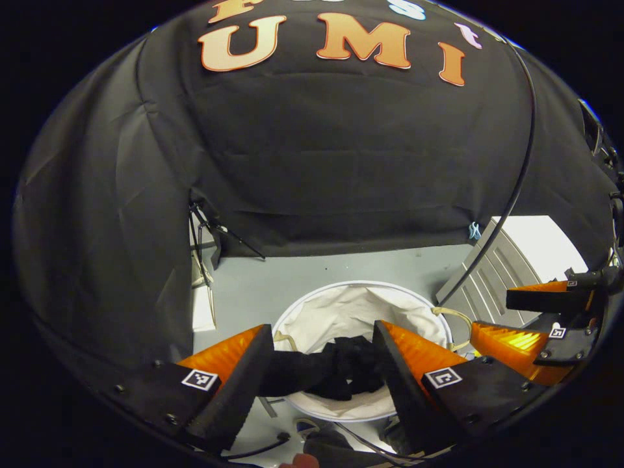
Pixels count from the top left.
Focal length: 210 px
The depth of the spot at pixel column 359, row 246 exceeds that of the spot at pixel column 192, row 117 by 52 cm.
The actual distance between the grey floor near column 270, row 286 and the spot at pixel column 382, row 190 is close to 73 cm.
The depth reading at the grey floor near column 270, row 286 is 97 cm.
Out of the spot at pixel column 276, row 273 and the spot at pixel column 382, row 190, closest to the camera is the spot at pixel column 382, row 190.
